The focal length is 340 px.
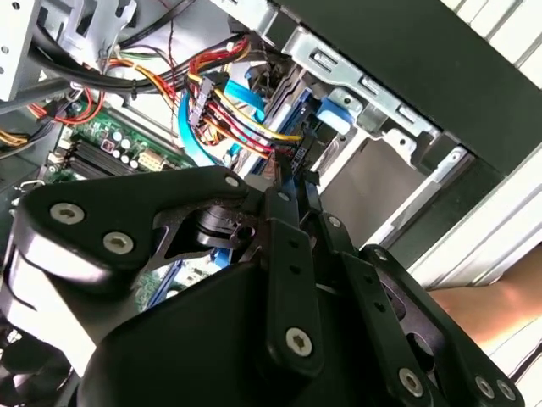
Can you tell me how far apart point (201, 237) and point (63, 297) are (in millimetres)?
50

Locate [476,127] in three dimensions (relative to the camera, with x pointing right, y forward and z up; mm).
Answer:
(96, 154, 34)

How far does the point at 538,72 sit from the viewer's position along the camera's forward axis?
0.311m

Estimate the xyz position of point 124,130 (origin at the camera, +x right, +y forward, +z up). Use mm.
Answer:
(-141, 323, 70)

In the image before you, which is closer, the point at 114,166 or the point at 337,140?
the point at 337,140

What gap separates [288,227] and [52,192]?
5.9 cm

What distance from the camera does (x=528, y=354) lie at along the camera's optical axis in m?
0.474

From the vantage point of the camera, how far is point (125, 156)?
323mm

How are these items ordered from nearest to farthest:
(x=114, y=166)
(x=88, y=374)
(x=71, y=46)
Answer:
(x=88, y=374) → (x=71, y=46) → (x=114, y=166)

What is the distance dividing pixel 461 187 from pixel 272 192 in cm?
10.6

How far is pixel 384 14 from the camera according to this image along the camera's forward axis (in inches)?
5.25

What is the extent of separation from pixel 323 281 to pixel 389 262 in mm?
29

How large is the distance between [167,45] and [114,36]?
6.3 cm

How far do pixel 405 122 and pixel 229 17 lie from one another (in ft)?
0.492

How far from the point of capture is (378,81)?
0.150 meters

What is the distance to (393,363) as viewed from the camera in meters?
0.069

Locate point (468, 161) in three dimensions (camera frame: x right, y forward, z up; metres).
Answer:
(0.098, 0.164, 0.020)

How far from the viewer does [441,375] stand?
8.7 cm

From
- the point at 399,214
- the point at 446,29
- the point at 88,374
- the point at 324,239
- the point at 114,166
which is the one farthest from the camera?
the point at 114,166

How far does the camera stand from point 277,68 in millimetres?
277

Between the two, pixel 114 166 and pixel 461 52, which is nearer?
pixel 461 52

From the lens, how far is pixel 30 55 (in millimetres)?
194

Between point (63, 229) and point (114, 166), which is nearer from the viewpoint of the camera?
point (63, 229)
